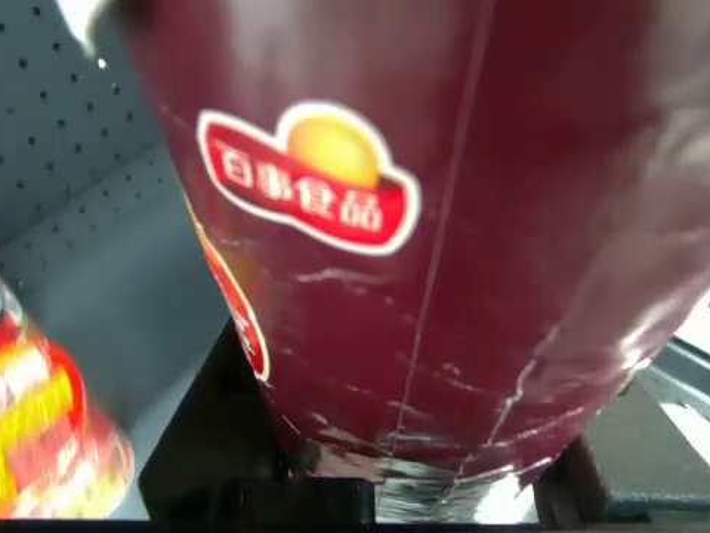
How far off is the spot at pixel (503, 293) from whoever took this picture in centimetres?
4.3 centimetres
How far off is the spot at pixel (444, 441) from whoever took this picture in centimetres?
6.3 centimetres
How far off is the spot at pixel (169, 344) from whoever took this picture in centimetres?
37.9 centimetres
